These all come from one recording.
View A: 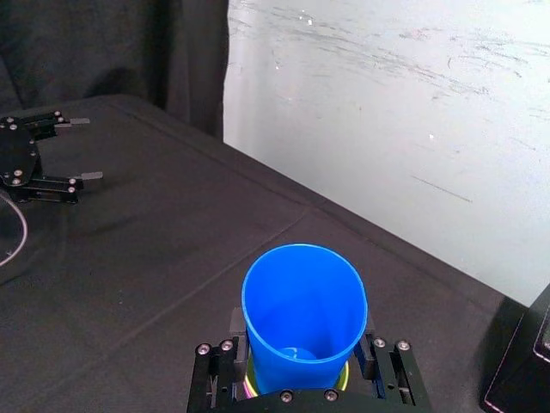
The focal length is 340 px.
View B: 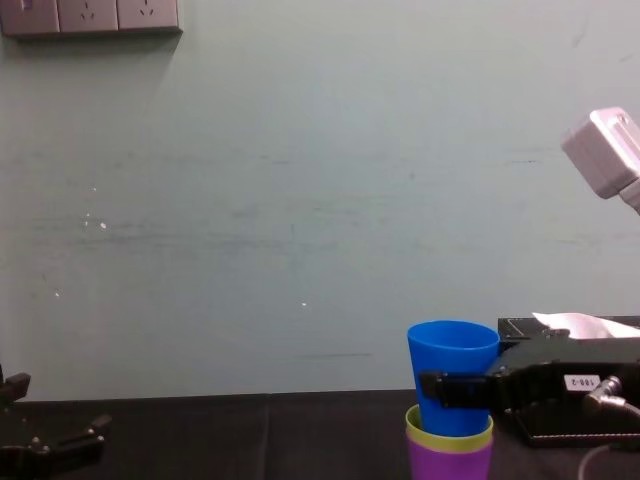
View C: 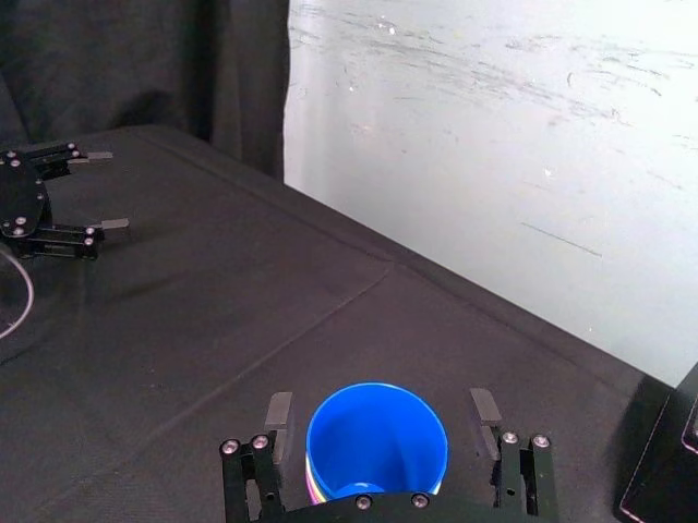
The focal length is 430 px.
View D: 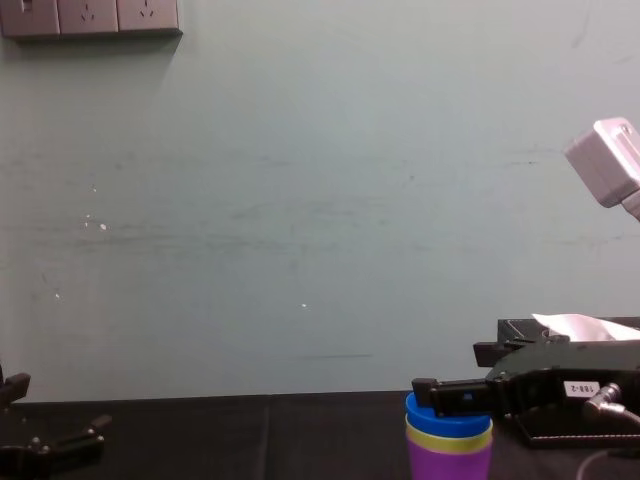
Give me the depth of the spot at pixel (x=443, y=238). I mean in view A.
67.2 cm.
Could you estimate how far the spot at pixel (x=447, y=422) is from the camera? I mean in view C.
The spot at pixel (x=447, y=422) sits about 32.3 cm away.
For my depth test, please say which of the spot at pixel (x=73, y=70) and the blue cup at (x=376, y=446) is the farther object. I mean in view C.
The spot at pixel (x=73, y=70), by depth.
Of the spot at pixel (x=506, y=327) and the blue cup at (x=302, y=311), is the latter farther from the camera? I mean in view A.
no
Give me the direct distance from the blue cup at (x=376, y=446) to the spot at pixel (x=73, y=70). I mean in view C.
It comes to 75.1 cm.
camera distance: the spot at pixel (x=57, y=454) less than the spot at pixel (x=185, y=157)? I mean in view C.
yes
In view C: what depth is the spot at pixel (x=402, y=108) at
Looks like 74.2 cm.
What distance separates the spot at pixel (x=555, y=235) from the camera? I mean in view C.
Its depth is about 63.9 cm.
